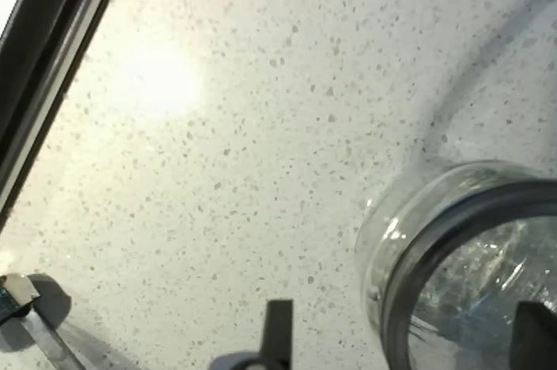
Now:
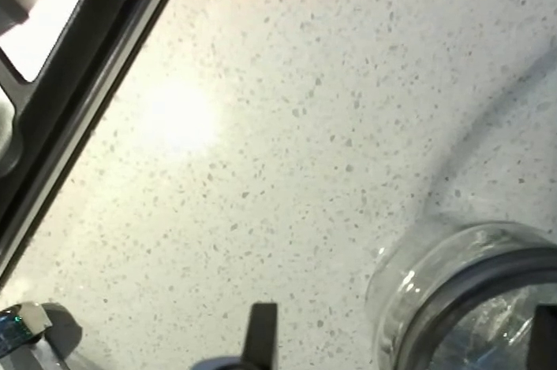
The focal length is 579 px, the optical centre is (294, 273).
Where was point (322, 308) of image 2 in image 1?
[312, 264]
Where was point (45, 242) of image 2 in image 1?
[26, 212]
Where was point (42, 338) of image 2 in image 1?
[31, 309]
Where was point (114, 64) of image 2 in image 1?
[81, 21]
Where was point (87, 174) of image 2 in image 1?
[62, 139]
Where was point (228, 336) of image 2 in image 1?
[218, 297]
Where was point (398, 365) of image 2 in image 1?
[384, 312]
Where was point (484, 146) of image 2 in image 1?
[470, 87]
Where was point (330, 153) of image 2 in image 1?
[311, 104]
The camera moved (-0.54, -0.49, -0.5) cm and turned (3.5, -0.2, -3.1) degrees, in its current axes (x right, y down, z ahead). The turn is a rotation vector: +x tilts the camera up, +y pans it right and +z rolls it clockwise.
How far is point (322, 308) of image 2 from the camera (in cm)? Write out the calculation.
Same point in image 1: (312, 264)
Lens distortion: small
Without the rotation = (312, 264) rotated by (-3.5, 0.2, 3.1) degrees = (314, 300)
Shift in x = 314 - 322 = -8 px, too small to triangulate
Estimated depth ≈ 34.5 cm
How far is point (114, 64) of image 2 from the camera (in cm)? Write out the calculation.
Same point in image 1: (81, 21)
Lens distortion: small
Without the rotation = (81, 21) rotated by (-3.5, 0.2, 3.1) degrees = (101, 52)
Shift in x = 101 - 114 = -13 px
Pixels from centre = 101 - 294 = -193 px
Depth = (focal length · move right - pixels from centre · move ahead) / shift = (579 · (-0.54) - (-193) · (-0.5)) / (-13) = (-312.66 - 96.5) / (-13) = -409.16 / (-13) = 31.5 cm
